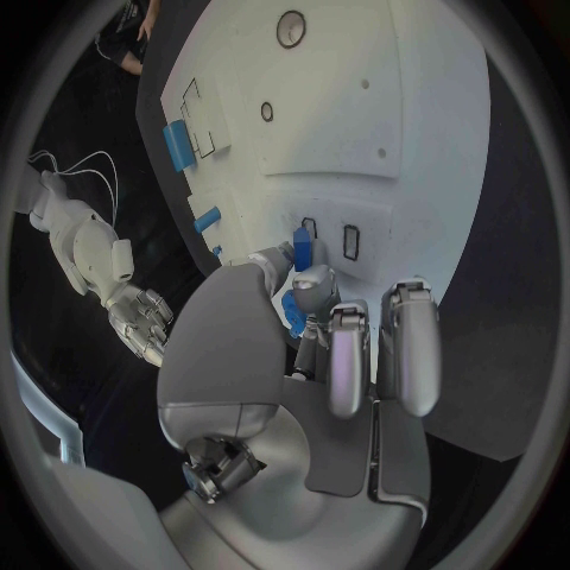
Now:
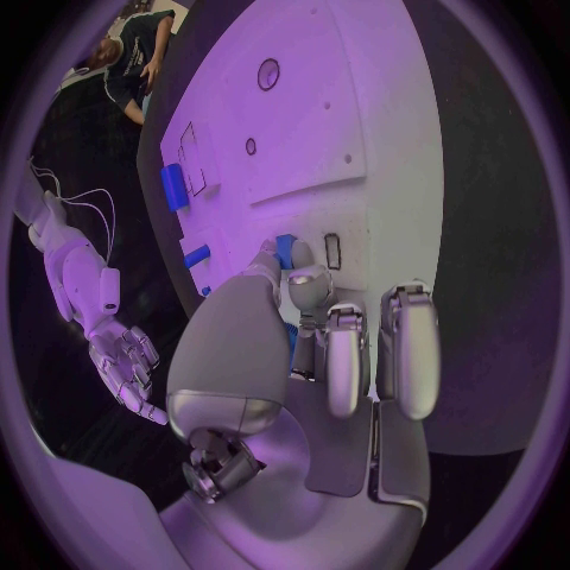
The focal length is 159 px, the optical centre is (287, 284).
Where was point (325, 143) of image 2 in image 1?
[357, 128]
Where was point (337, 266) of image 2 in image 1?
[353, 257]
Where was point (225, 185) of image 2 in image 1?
[236, 148]
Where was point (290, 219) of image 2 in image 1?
[309, 199]
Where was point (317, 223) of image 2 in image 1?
[338, 212]
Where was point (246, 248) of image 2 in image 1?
[259, 216]
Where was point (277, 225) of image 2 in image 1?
[294, 202]
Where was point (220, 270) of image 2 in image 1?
[231, 232]
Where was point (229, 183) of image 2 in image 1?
[241, 147]
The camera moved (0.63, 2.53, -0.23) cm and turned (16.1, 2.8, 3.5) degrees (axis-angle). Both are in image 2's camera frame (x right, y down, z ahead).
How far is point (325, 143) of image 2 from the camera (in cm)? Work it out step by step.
In image 1: (357, 128)
Lens distortion: too large to triangulate
Depth: about 8.9 cm
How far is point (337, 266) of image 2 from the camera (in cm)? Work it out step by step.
In image 1: (353, 257)
Lens distortion: small
Corrected for the turn = (353, 257) rotated by (-16.1, -2.8, -3.5) degrees = (343, 298)
Disparity in y = 298 - 266 = 32 px
Pixels from centre = 298 - 284 = 14 px
Depth = (focal length * move down - pixels from centre * move ahead) / disparity = (159 * 2.53 - 14 * (-0.23)) / 32 = (402.27 - (-3.22)) / 32 = 405.49 / 32 = 12.7 cm
